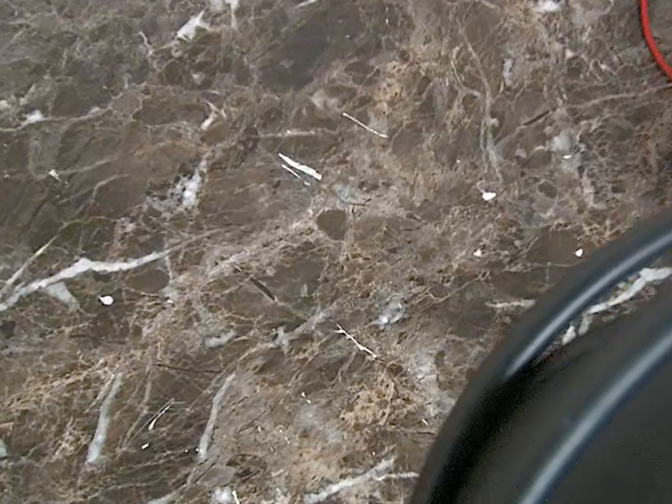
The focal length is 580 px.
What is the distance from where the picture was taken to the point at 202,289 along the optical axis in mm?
311

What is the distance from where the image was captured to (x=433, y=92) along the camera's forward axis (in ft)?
1.08

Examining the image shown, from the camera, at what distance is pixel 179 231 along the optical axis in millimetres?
321

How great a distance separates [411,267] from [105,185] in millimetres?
168

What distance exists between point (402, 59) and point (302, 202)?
9.7 cm

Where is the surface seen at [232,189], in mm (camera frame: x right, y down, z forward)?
(-53, -30, 325)

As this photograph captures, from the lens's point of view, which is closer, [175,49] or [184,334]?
[184,334]

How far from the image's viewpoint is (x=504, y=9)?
341 millimetres

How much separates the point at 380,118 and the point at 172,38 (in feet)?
0.41

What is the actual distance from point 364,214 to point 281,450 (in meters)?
0.12

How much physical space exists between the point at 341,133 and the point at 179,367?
14.4cm

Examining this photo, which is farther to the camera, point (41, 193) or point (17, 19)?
point (17, 19)

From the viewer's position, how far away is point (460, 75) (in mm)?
332

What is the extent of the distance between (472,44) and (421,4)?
3.7 centimetres

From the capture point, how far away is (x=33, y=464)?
11.61 inches

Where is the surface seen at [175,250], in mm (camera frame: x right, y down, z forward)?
(-81, 1, 318)

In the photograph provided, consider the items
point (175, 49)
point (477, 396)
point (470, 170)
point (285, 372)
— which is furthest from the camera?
point (175, 49)

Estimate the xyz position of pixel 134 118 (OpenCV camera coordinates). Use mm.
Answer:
(-107, -66, 340)

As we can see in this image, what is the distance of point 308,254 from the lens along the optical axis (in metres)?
0.31

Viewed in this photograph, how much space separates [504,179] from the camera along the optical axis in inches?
12.34

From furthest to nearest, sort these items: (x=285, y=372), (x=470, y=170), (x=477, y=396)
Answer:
(x=470, y=170) → (x=285, y=372) → (x=477, y=396)

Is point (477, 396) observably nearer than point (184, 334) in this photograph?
Yes

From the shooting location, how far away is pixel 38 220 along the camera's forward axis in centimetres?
32.9
